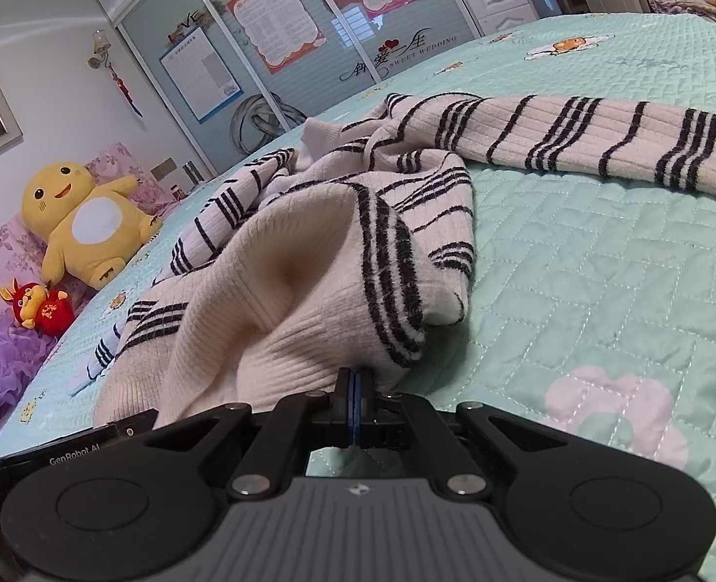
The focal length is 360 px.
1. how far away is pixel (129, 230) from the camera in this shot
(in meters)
1.198 meters from the camera.
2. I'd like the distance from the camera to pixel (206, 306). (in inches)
Somewhere near 6.0 inches.
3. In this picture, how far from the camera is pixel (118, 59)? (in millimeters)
Roughly 1738 millimeters from the viewpoint.
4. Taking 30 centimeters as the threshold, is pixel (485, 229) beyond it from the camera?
No
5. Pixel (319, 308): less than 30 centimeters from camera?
Yes
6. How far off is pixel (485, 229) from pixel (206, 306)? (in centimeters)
Straight line: 14.8 centimeters.
